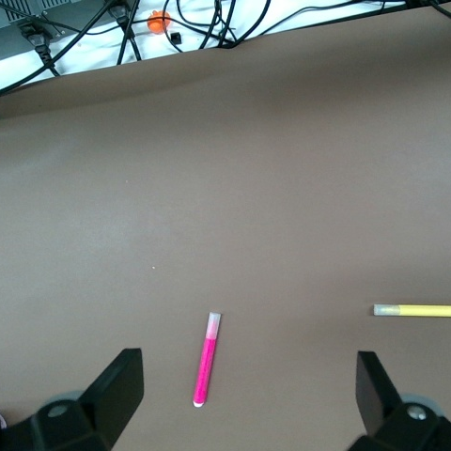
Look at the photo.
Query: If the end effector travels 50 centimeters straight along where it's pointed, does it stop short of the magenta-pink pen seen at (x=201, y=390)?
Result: No.
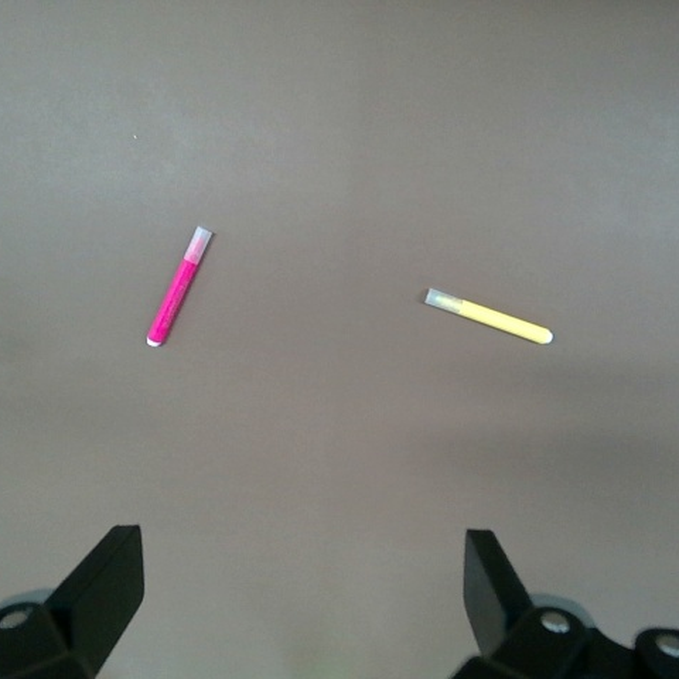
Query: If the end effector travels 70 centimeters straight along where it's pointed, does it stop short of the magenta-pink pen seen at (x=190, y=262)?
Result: No.
